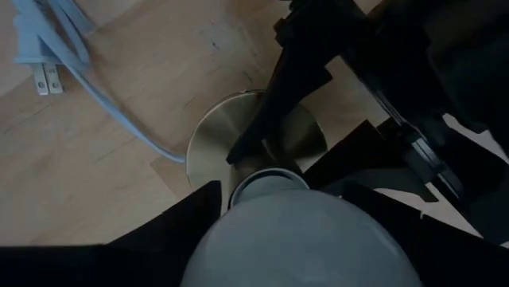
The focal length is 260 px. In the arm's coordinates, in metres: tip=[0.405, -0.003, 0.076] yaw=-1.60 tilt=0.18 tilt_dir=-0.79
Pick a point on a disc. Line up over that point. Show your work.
Disc: at (208, 151)
Where the gripper would land: (281, 188)
Offset right in the picture ≈ -0.034 m
Offset up in the picture ≈ 0.000 m
Picture right, in the arm's axes = (cos(yaw), sin(yaw)) = (cos(-1.60), sin(-1.60)) = (-0.029, -1.000)
Picture up, in the arm's axes = (-sin(yaw), cos(yaw)) = (1.000, -0.029)
Move = offset right · picture right + offset up · picture up = -0.034 · (-0.029, -1.000) + 0.000 · (1.000, -0.029) = (0.001, 0.034) m
Goal = tip + move = (0.405, -0.003) + (0.001, 0.034) = (0.406, 0.031) m
Distance to move = √(0.001² + 0.034²) = 0.034 m
Already lined up (within 0.02 m)? 0.034 ≥ 0.02, so no
